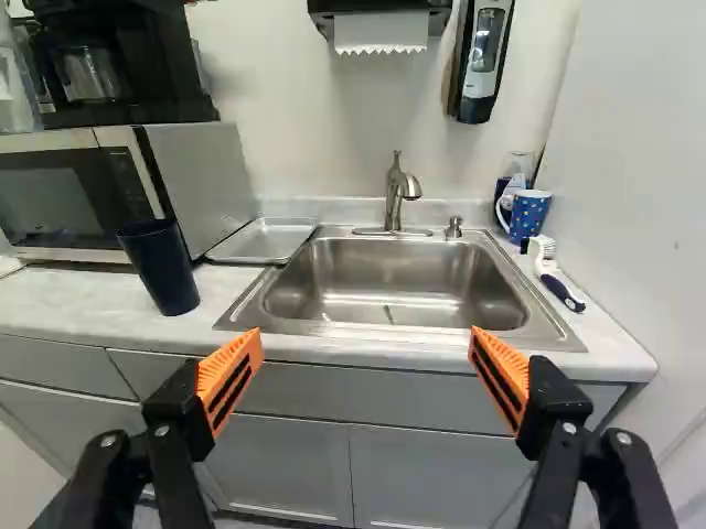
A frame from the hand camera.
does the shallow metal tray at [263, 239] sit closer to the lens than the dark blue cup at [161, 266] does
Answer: no
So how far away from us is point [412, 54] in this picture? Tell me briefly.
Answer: 26.1 inches.
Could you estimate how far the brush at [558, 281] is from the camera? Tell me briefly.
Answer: Estimated at 19.7 inches.
